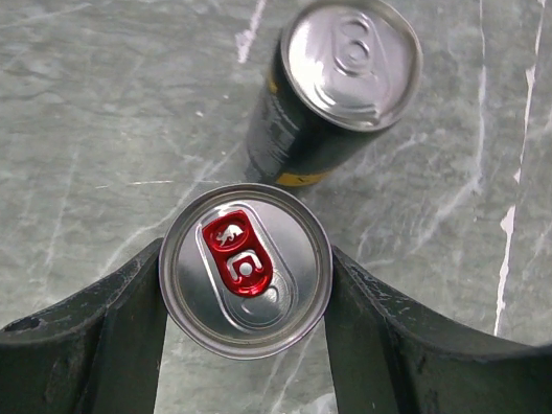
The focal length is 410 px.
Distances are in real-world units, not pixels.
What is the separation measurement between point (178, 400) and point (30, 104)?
0.731ft

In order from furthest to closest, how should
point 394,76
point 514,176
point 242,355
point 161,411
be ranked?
point 514,176 → point 161,411 → point 394,76 → point 242,355

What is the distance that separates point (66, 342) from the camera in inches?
2.52

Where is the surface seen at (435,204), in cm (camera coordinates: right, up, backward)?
(11.6, 0.2, -30.4)

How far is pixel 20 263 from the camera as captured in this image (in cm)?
25.6

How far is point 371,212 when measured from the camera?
0.296 meters

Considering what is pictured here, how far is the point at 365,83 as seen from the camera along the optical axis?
0.147 m

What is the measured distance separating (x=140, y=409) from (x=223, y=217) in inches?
2.20

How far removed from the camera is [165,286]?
12.0 centimetres

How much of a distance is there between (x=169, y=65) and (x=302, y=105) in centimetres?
18.1

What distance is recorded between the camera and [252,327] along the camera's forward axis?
4.78 inches

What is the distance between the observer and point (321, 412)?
27.2 cm

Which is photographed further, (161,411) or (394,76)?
(161,411)

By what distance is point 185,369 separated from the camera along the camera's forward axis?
0.262 meters

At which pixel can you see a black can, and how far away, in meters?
[332,86], 0.146 meters

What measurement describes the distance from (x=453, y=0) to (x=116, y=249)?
321 mm

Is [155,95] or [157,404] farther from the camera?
[155,95]

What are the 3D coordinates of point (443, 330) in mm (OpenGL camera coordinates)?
(32, -23, -79)
